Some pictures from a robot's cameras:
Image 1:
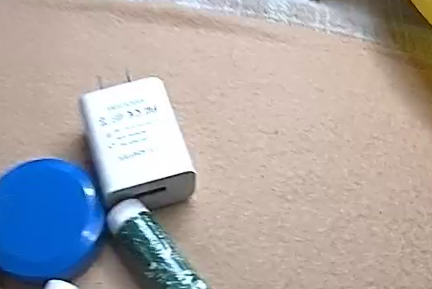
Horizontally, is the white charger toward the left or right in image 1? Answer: left
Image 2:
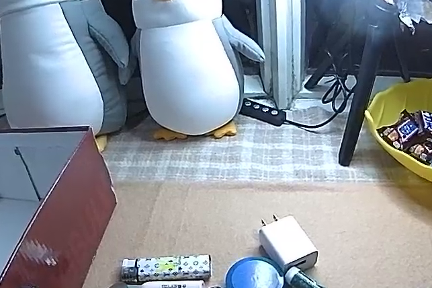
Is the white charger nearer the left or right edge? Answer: right
